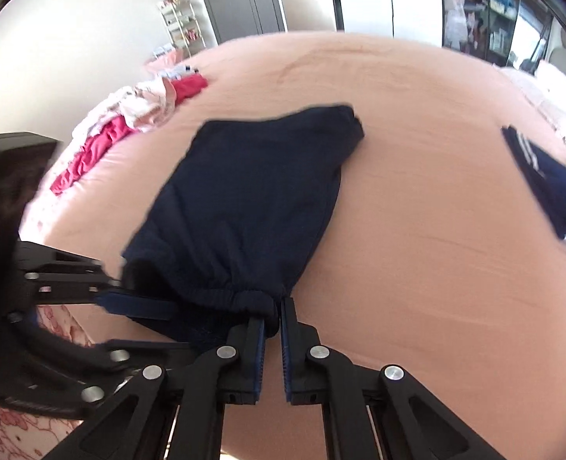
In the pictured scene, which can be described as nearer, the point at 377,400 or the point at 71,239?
the point at 377,400

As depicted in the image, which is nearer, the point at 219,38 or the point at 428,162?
the point at 428,162

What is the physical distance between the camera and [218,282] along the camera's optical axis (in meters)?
0.152

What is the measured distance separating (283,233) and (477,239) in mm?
179

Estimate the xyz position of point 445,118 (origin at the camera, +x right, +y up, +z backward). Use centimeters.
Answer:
(26.1, 18.2, -29.4)

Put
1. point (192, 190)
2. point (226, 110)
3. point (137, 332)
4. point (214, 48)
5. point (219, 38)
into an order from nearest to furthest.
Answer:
point (137, 332) → point (192, 190) → point (226, 110) → point (214, 48) → point (219, 38)

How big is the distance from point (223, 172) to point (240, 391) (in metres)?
0.200

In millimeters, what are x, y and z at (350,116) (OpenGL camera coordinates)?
(80, 133, -255)

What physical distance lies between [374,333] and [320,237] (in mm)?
80

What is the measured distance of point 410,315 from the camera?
0.469ft

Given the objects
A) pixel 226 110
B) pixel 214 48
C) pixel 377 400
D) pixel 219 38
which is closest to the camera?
pixel 377 400

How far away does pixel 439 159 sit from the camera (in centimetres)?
23.7

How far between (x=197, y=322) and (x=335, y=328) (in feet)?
0.302

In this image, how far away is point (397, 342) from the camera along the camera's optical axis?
13.2cm

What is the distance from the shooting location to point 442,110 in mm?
311

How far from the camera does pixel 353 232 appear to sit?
19.0cm

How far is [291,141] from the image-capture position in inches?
9.47

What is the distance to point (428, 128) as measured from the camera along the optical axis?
27.8cm

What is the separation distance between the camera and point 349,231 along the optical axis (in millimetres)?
192

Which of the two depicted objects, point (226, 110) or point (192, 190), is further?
point (226, 110)

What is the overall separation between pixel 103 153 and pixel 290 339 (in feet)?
1.800

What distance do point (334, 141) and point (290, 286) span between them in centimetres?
16.0

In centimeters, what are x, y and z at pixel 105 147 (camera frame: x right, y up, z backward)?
(-38.0, 18.4, -39.8)
